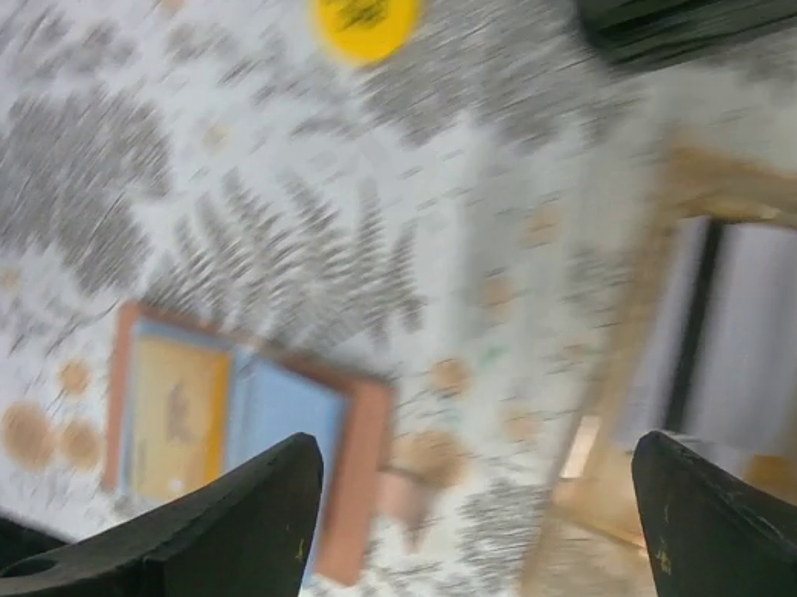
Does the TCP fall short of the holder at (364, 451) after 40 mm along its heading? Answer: yes
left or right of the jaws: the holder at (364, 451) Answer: left
